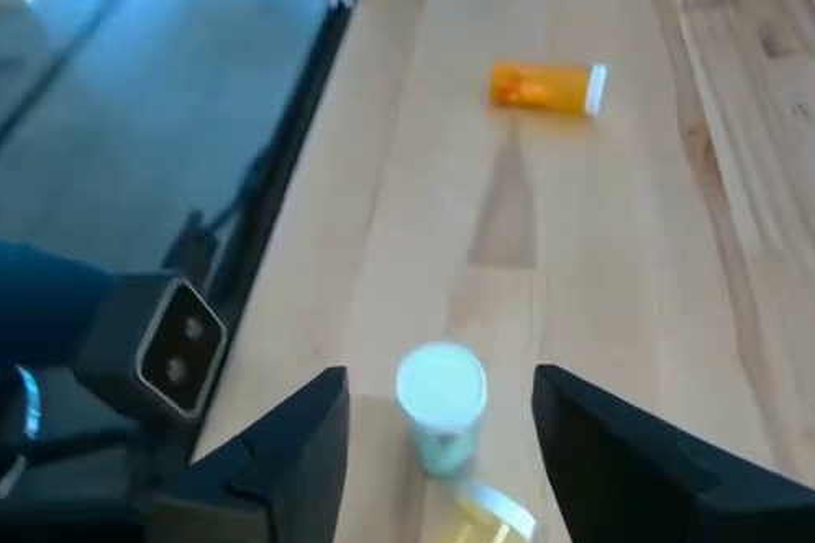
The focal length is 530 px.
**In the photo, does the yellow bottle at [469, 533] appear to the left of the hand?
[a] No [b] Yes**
[a]

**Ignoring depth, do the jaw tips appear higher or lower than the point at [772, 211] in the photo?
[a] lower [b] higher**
[a]

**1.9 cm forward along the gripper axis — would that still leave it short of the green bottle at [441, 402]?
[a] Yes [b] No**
[a]

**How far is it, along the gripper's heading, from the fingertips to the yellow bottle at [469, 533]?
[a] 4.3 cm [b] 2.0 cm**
[a]

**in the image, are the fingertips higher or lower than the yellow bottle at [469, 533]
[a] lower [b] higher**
[b]

